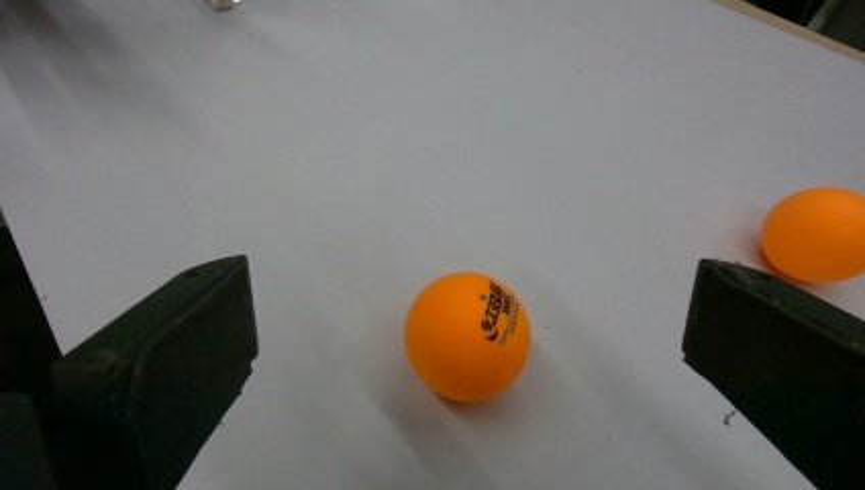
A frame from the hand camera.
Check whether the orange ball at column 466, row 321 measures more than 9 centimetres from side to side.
No.
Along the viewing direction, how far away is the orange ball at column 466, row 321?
12 centimetres.
